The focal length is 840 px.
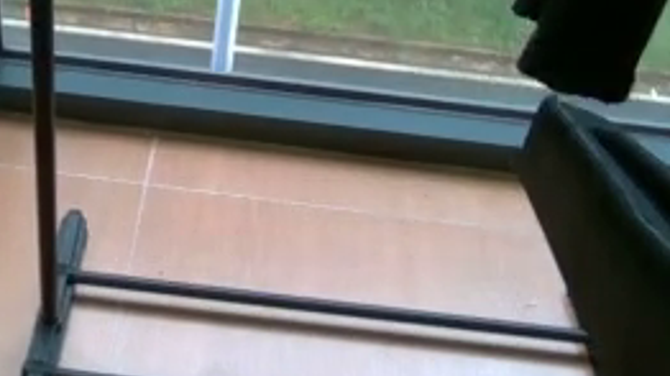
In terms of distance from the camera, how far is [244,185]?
1.312m

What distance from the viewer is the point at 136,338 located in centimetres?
102.1

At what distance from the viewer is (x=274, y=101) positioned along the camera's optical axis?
1.421 meters

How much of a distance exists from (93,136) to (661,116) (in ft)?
3.202

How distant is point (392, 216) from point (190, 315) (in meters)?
0.394

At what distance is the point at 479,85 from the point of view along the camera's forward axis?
1.507 m

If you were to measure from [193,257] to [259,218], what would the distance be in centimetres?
14.4

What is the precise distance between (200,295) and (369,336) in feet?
0.724

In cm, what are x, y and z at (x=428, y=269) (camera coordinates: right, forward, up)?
(12.6, 126.2, -11.7)

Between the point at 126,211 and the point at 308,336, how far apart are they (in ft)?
1.121

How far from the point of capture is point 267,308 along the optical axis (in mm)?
1104

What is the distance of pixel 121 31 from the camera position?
137.5cm

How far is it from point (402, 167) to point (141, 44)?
48.3cm

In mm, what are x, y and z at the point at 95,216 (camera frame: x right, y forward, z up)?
(-349, 1191, -42)

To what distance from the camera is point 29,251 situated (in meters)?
1.101

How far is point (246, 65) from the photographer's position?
1443 mm

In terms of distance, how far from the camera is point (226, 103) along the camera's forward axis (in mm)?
1386

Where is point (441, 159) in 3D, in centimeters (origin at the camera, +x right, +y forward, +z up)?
(16.5, 144.1, 4.7)
